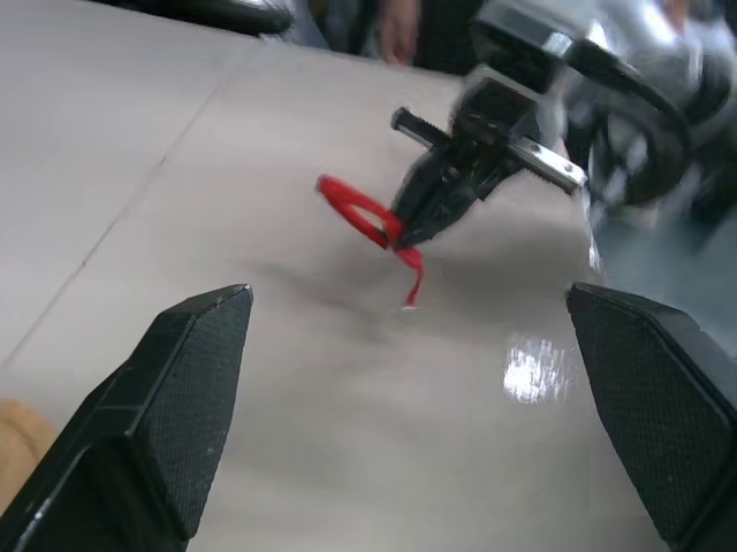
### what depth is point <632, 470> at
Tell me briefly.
Somewhere near 0.077 m.

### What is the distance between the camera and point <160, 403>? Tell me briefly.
Approximately 0.062 m.

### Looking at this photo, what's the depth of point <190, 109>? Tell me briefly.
Approximately 0.455 m.

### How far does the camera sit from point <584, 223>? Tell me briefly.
0.404 m or so.

